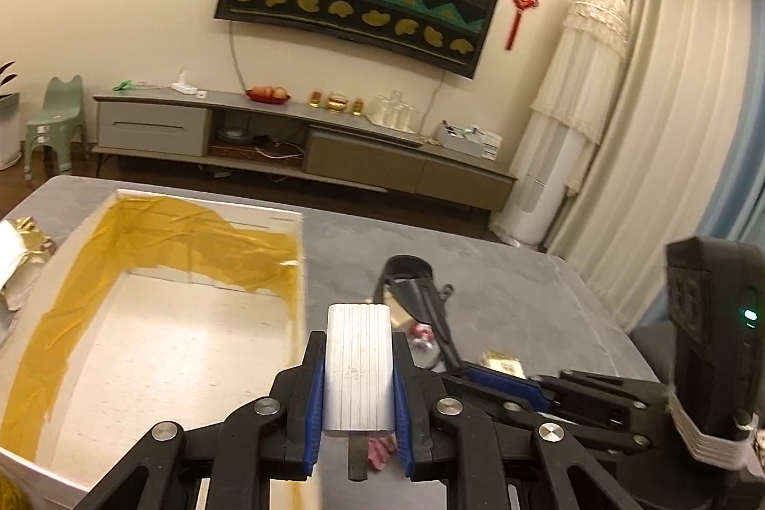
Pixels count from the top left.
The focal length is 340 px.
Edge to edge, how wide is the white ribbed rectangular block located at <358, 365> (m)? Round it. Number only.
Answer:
0.02
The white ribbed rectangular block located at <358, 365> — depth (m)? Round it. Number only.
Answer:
0.10
